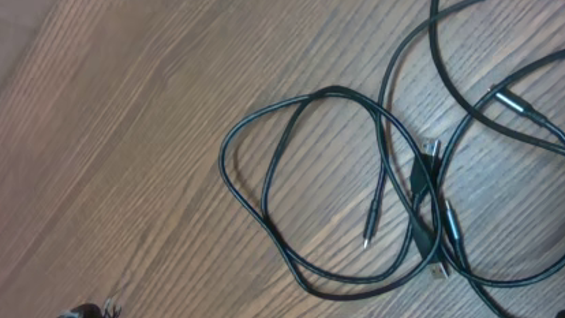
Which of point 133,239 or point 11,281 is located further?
point 11,281

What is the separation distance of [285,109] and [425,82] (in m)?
0.115

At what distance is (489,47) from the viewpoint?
0.298 metres

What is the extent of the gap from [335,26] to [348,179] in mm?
122

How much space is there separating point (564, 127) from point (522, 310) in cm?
12.8

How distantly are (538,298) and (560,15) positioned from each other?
192 mm

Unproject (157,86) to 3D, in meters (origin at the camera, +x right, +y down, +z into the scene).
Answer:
(-0.115, -0.068, 0.432)

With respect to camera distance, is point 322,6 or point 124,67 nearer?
point 322,6

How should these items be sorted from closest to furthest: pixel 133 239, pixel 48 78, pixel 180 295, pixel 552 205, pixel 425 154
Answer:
pixel 552 205, pixel 425 154, pixel 180 295, pixel 133 239, pixel 48 78

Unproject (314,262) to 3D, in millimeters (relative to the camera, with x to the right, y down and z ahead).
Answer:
(27, 83, 354)

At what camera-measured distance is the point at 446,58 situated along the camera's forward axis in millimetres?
311

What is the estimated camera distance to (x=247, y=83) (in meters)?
0.388

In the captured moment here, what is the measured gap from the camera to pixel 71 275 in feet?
1.569

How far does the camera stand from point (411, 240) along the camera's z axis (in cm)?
31.9

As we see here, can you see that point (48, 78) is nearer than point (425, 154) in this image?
No

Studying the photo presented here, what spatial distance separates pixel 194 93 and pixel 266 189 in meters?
0.113

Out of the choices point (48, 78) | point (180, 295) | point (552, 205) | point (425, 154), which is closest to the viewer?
point (552, 205)

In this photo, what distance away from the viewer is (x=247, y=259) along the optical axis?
0.383 metres

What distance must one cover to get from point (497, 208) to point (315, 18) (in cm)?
20.3

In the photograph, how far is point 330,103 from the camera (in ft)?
1.156

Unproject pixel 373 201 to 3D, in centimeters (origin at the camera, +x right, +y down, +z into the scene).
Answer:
(7.0, 3.2, 33.2)

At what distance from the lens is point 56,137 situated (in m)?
0.493

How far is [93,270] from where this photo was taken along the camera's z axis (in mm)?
464
